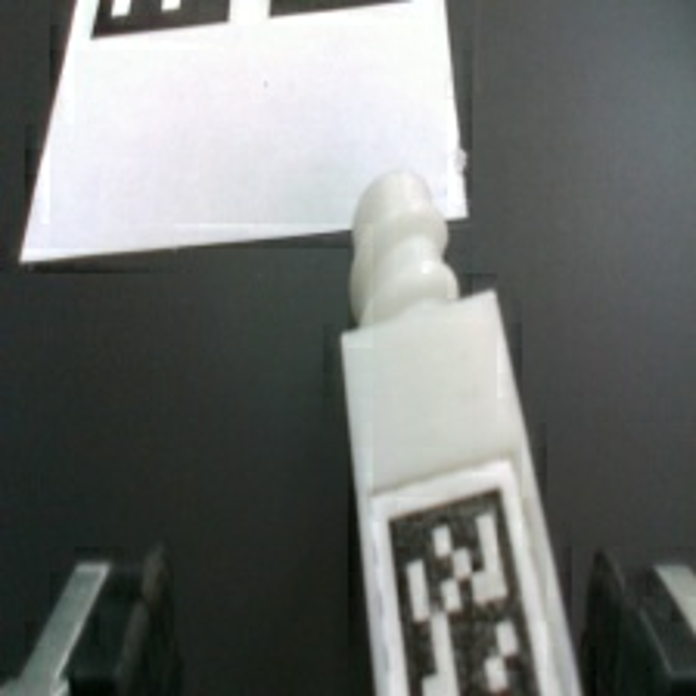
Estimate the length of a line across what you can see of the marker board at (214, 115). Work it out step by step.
Real size ≈ 13.1 cm
Opposite edges: (47, 132), (452, 92)
Size in pixels = √((452 − 47)² + (132 − 92)²) = 407 px
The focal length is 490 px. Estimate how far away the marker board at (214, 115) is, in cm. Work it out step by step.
Distance = focal length × real size / size in pixels = 490 × 13.1 / 407 = 15.8 cm
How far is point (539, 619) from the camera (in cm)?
7.8
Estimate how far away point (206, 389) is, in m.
0.130
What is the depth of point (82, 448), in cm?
12.8
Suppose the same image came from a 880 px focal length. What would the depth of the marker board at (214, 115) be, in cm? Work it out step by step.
Distance = focal length × real size / size in pixels = 880 × 13.1 / 407 = 28.3 cm
